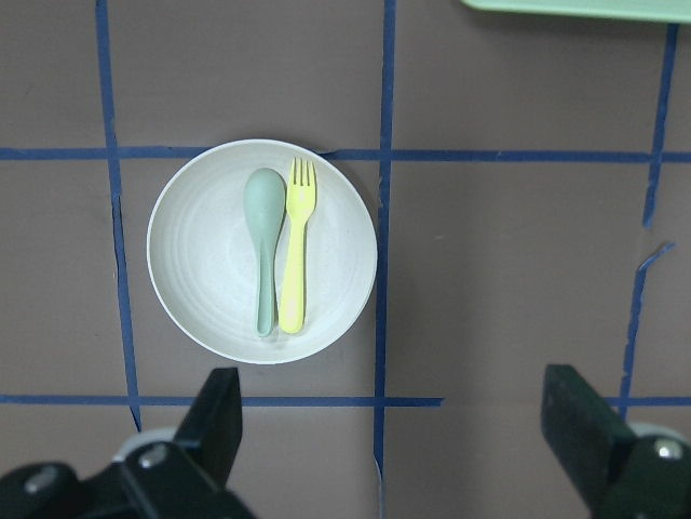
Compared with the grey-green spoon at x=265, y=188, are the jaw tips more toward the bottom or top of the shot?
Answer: Bottom.
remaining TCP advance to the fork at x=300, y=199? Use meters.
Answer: 0.289 m.
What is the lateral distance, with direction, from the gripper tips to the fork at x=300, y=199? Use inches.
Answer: 2.5 in to the left.
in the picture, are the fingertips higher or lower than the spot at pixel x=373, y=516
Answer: Higher.
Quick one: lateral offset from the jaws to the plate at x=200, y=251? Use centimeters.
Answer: 15.8 cm to the left.
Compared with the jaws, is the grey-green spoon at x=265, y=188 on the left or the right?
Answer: Left.
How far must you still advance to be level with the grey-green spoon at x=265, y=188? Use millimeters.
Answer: 291 mm.
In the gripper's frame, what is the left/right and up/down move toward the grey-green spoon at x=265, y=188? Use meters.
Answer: 0.095 m to the left, 0.039 m up.
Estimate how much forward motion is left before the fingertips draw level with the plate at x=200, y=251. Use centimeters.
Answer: 29.7 cm.
